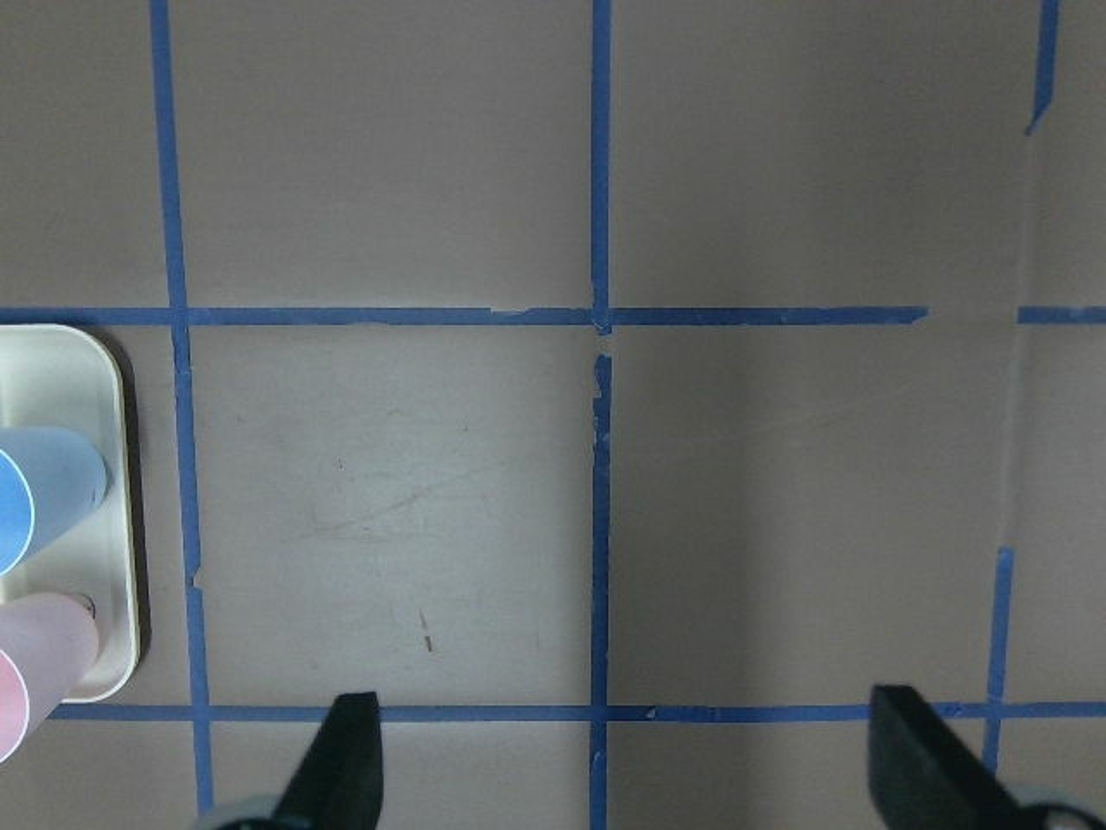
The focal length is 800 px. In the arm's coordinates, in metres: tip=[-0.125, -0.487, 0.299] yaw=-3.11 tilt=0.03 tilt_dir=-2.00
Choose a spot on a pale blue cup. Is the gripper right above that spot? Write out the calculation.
Pale blue cup: at (52, 471)
Spot straight below the gripper: (577, 469)
Error right in the image ~ -0.271 m
Error up in the image ~ 0.015 m
Image right, in the arm's axes = (cos(yaw), sin(yaw)) = (cos(-3.11), sin(-3.11)) = (-1.000, -0.032)
Image up, in the arm's axes = (-sin(yaw), cos(yaw)) = (0.032, -1.000)
Move = error right * image right + error up * image up = -0.271 * (-1.000, -0.032) + 0.015 * (0.032, -1.000) = (0.271, -0.006) m
Target = tip + move = (-0.125, -0.487) + (0.271, -0.006) = (0.146, -0.493) m
Distance to move = sqrt(0.271**2 + (-0.006)**2) = 0.271 m
Lined up (within 0.02 m)? 0.271 >= 0.02, so no
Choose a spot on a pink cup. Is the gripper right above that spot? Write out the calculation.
Pink cup: at (47, 632)
Spot straight below the gripper: (577, 469)
Error right in the image ~ -0.290 m
Error up in the image ~ -0.076 m
Image right, in the arm's axes = (cos(yaw), sin(yaw)) = (cos(-3.11), sin(-3.11)) = (-1.000, -0.032)
Image up, in the arm's axes = (-sin(yaw), cos(yaw)) = (0.032, -1.000)
Move = error right * image right + error up * image up = -0.290 * (-1.000, -0.032) + (-0.076) * (0.032, -1.000) = (0.288, 0.085) m
Target = tip + move = (-0.125, -0.487) + (0.288, 0.085) = (0.163, -0.402) m
Distance to move = sqrt(0.288**2 + 0.085**2) = 0.300 m
Lined up (within 0.02 m)? 0.300 >= 0.02, so no
